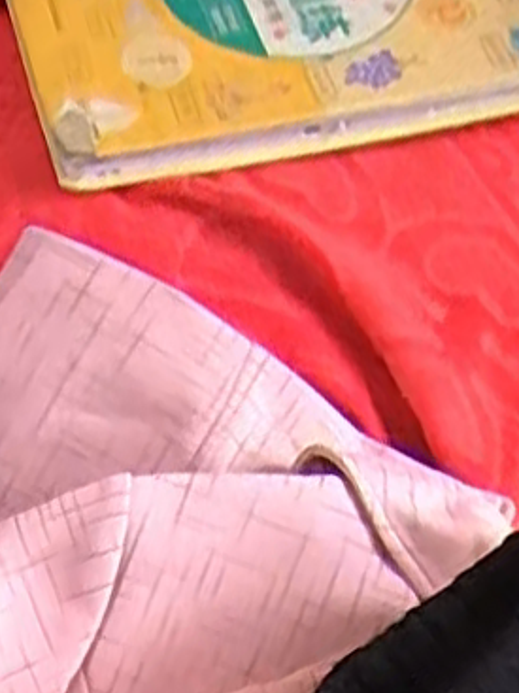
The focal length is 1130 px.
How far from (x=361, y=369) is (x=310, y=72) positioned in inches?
6.06

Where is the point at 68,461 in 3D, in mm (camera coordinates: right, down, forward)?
(-91, 55, 530)

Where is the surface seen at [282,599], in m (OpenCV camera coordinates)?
(0.010, 0.108, 0.475)

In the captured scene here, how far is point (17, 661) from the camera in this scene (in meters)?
0.446

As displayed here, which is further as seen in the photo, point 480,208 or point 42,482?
point 480,208

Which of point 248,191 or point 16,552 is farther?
point 248,191

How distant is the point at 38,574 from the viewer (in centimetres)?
45.6

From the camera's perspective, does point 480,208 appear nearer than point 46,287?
No

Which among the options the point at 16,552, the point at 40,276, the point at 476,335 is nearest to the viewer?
the point at 16,552

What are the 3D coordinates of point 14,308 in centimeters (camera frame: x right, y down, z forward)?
(-11.4, -1.8, 52.1)

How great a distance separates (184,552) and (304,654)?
6.8 cm

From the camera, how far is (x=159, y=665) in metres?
0.463

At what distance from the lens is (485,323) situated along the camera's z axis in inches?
22.73

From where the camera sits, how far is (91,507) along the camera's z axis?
0.463 meters

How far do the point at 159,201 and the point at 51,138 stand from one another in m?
0.063

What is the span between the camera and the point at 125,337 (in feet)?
1.730

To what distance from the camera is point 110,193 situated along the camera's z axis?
0.562 m

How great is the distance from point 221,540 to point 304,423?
0.100m

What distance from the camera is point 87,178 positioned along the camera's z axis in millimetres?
558

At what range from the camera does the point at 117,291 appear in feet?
1.732

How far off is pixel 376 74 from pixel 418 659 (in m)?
0.316

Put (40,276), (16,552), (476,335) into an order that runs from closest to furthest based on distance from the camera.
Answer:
(16,552) → (40,276) → (476,335)

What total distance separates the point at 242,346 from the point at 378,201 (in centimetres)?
11.0
